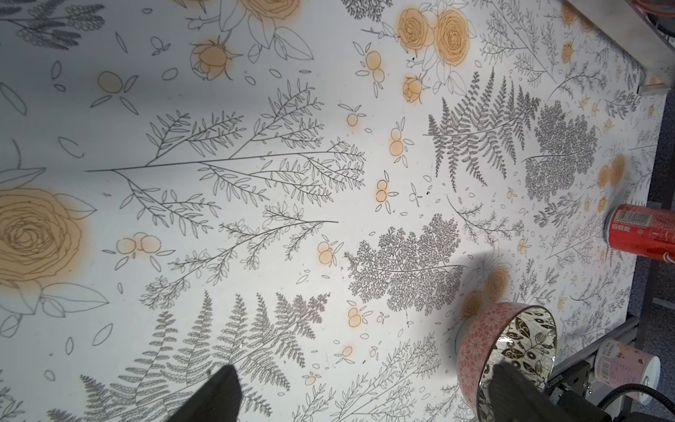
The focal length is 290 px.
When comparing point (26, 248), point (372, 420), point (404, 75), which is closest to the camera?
point (26, 248)

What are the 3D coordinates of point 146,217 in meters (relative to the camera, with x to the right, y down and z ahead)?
(-0.101, 0.003, 0.168)

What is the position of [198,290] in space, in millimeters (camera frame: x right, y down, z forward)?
(-82, 44, 185)

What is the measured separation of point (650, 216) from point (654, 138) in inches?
6.77

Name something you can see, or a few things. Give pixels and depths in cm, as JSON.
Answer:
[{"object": "black-and-white floral bowl", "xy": [484, 339], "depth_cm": 24.5}, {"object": "red can", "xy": [670, 240], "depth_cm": 34.0}]

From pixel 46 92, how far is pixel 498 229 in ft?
1.138

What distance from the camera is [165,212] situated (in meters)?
0.171

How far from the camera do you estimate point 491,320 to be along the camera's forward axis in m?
0.252

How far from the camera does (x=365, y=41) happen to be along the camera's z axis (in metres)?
0.204

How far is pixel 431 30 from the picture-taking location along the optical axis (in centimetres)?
22.5

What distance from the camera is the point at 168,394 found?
7.39 inches

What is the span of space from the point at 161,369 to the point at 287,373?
8.1cm

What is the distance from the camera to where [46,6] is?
0.139 meters

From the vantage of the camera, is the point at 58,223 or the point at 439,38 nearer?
the point at 58,223

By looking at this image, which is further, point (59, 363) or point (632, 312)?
point (632, 312)

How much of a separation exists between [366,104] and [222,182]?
0.109m

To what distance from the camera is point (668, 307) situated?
50.5 centimetres

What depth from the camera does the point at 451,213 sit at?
26.7cm
